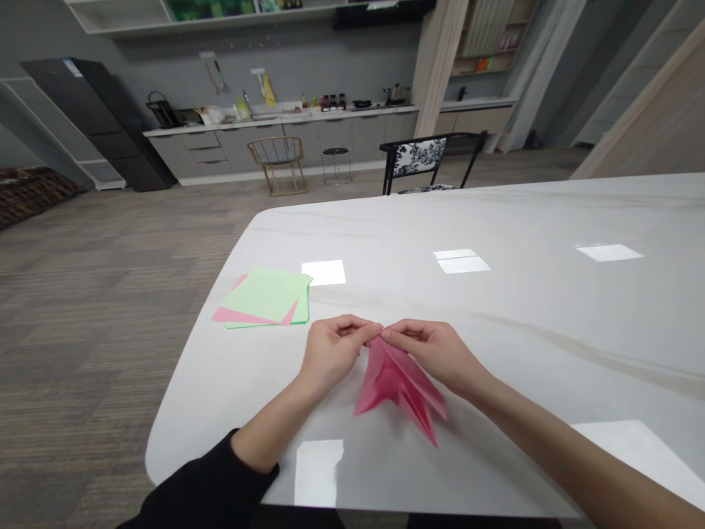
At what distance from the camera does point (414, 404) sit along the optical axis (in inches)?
10.81

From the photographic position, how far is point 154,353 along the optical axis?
3.316 ft

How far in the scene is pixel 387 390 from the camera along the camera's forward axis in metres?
0.292

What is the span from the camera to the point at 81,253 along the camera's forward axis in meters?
1.767

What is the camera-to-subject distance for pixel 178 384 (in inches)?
11.96

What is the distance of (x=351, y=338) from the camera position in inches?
10.30

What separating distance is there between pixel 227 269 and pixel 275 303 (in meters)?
0.201

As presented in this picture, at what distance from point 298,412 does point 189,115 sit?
4.160 meters

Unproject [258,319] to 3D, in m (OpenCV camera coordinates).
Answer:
(-0.169, 0.133, 0.401)

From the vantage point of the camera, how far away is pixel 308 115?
272.9 centimetres

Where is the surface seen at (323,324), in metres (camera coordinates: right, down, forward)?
(-0.036, 0.098, 0.281)

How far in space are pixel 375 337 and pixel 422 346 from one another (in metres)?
0.061

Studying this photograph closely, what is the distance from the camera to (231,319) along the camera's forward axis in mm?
403

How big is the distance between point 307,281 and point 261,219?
37.0 cm

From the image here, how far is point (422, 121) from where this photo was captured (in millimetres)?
2817

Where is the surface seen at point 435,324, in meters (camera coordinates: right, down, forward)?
(0.097, 0.095, 0.287)
